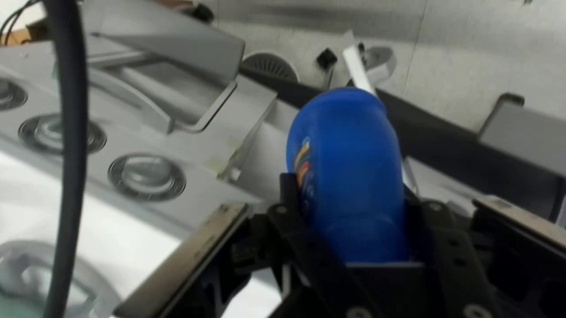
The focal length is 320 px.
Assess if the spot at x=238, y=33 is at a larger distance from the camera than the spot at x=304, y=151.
Yep
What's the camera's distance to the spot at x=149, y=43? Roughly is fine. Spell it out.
Forty-one centimetres
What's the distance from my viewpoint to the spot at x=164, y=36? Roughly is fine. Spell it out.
Forty-one centimetres
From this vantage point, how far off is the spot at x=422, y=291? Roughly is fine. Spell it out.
Nine centimetres
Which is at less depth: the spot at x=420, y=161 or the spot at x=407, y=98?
The spot at x=420, y=161
